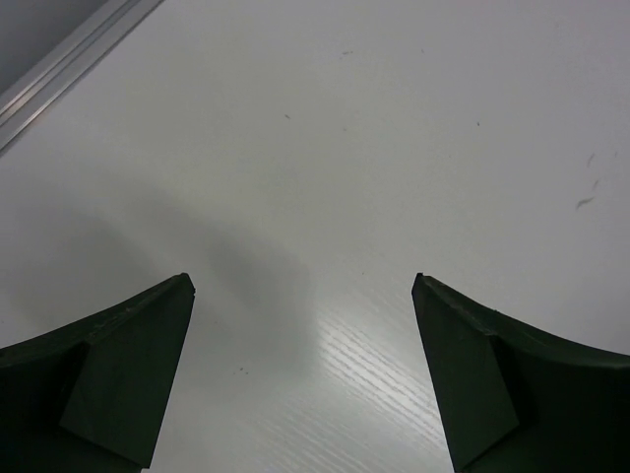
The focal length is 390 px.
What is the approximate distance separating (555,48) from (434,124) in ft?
0.488

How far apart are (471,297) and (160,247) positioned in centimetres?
21.8

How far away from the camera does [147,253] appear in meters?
0.244

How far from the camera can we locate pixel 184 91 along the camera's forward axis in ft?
0.879

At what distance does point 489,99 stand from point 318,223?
181mm

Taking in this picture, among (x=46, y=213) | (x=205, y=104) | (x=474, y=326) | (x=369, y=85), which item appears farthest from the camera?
(x=369, y=85)

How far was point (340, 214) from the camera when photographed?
273 millimetres

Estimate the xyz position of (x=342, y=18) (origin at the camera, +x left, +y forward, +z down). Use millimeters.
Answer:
(-18, 303, -173)

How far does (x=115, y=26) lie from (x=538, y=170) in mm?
341

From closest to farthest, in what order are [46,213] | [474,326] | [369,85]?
[474,326]
[46,213]
[369,85]

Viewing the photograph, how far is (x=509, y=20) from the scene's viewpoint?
1.100ft

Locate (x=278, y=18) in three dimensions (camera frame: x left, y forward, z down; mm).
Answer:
(31, 292, -167)

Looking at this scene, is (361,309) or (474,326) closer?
(474,326)

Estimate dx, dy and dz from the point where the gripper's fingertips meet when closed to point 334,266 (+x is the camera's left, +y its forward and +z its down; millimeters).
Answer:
(-17, 116, 2)

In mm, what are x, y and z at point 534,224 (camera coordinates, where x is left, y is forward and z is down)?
(-169, 301, -10)

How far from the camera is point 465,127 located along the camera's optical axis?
12.02 inches

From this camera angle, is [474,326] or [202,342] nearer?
[474,326]

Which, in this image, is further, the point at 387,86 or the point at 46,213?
the point at 387,86

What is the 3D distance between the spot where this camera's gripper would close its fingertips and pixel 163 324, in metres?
0.051

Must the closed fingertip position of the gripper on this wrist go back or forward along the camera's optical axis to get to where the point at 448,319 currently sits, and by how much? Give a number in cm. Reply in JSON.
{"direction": "back", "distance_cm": 3.7}

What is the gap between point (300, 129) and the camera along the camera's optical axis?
0.915 ft

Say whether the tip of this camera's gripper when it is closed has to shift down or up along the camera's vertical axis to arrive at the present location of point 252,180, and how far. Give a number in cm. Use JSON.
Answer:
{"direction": "up", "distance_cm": 5.7}

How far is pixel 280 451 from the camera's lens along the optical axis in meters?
0.239

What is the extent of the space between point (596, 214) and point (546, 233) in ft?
0.170

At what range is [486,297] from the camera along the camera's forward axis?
28.3 centimetres

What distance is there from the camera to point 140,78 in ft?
0.865

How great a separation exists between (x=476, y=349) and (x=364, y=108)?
23.5 centimetres
